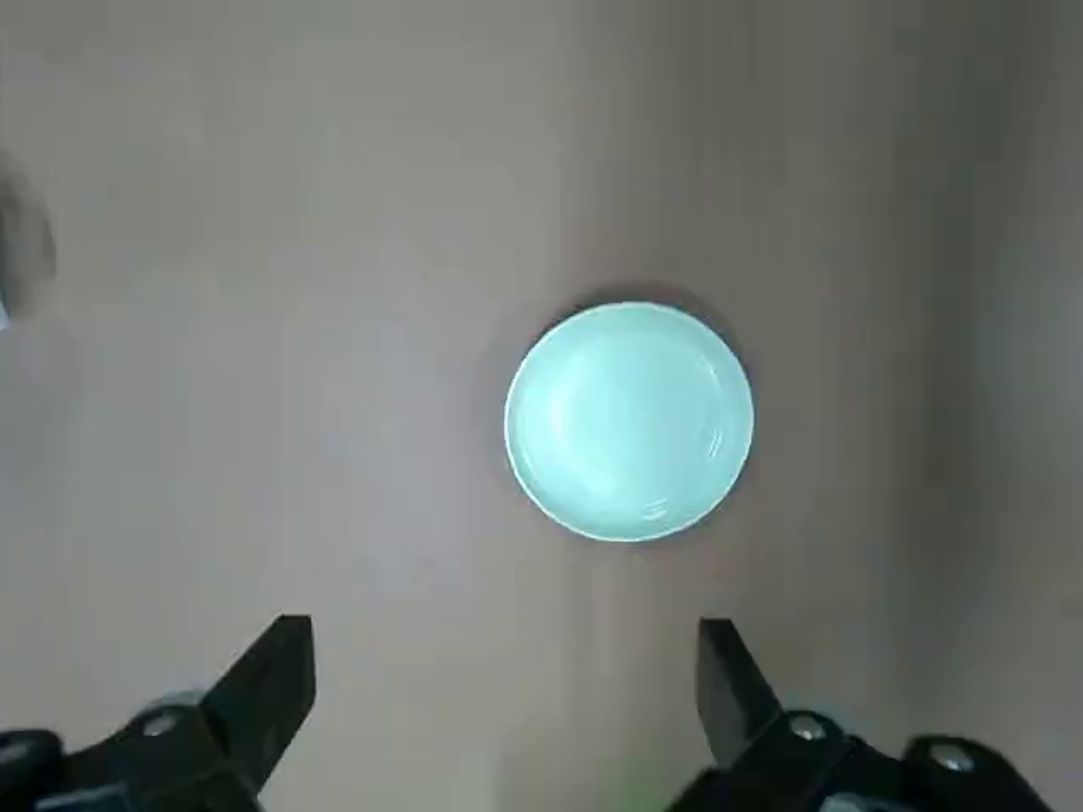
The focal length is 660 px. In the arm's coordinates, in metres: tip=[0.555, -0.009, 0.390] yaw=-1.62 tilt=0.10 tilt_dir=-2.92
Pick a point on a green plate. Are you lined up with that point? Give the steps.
Green plate: at (630, 401)
Going straight down, the gripper lands at: (529, 374)
Error right in the image: about 0.082 m
Error up in the image: about -0.025 m
Image right, in the arm's axes = (cos(yaw), sin(yaw)) = (cos(-1.62), sin(-1.62)) = (-0.049, -0.999)
Image up, in the arm's axes = (-sin(yaw), cos(yaw)) = (0.999, -0.049)
Move = error right * image right + error up * image up = 0.082 * (-0.049, -0.999) + (-0.025) * (0.999, -0.049) = (-0.029, -0.081) m
Target = tip + move = (0.555, -0.009) + (-0.029, -0.081) = (0.526, -0.090) m
Distance to move = sqrt((-0.029)^2 + (-0.081)^2) = 0.086 m
Lined up (within 0.02 m)? 0.086 >= 0.02, so no
